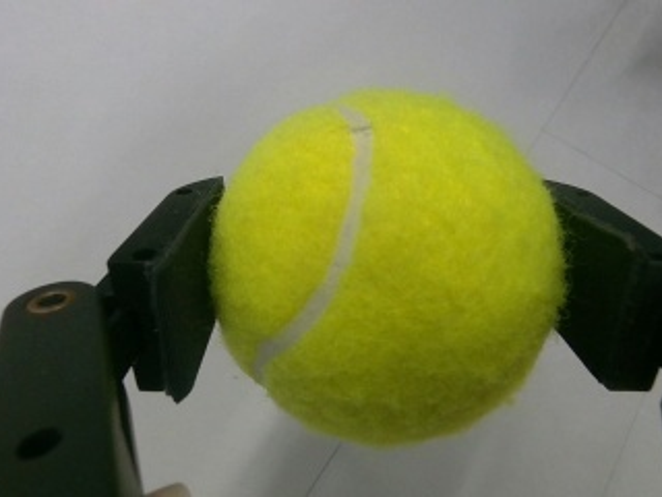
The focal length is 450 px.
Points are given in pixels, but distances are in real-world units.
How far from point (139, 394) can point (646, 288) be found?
0.563ft

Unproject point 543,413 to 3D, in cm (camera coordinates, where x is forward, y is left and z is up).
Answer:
(17.6, -8.5, -6.6)

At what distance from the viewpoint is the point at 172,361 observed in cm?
7.9

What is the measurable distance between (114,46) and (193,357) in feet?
0.74

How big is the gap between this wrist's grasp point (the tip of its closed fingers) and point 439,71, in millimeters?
170

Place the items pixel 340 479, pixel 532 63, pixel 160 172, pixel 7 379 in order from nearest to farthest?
pixel 7 379 < pixel 340 479 < pixel 160 172 < pixel 532 63

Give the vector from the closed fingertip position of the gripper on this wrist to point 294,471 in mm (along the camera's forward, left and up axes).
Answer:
(59, 22, -87)

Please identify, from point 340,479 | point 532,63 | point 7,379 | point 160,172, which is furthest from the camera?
point 532,63

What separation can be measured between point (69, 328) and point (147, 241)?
0.062 feet

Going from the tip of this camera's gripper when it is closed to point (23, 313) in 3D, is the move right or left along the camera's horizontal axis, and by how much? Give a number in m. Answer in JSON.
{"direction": "left", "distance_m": 0.057}

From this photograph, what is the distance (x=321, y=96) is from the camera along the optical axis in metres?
0.23

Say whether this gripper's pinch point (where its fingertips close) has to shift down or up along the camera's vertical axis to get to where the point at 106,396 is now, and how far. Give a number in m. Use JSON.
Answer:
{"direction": "down", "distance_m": 0.023}

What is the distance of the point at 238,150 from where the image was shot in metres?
0.22

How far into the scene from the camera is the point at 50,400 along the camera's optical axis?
56mm

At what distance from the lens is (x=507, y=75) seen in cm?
24.2

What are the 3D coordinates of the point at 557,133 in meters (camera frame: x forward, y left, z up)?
(0.228, -0.118, 0.060)

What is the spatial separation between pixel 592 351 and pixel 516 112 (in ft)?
0.59

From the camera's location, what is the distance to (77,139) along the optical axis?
22.2 centimetres

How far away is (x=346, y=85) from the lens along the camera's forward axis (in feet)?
0.78

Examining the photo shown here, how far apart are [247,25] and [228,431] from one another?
0.21m

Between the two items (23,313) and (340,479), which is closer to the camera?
(23,313)

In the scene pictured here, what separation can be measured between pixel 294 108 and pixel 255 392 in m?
0.14

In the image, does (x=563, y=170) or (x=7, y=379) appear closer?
(x=7, y=379)

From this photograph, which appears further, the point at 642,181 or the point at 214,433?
the point at 642,181

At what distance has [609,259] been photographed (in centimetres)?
7.8

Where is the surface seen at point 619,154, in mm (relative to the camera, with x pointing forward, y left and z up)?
(224, -148, 48)

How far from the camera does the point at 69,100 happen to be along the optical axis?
0.758 feet
